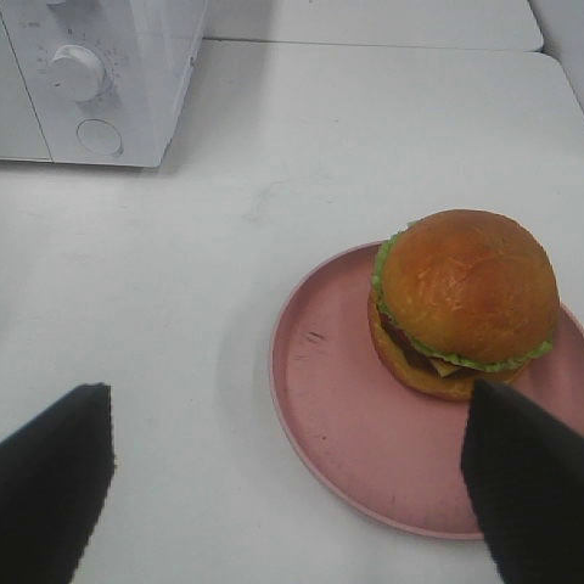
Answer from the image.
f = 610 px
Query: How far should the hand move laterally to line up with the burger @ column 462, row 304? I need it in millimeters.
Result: Roughly 92 mm to the right for the burger @ column 462, row 304.
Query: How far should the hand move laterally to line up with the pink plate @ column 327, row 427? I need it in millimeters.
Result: Roughly 27 mm to the right for the pink plate @ column 327, row 427.
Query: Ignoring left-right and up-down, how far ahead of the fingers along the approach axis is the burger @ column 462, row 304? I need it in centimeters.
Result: Something like 18.2 cm.
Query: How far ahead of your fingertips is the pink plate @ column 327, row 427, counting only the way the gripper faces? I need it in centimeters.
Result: Approx. 20.9 cm.
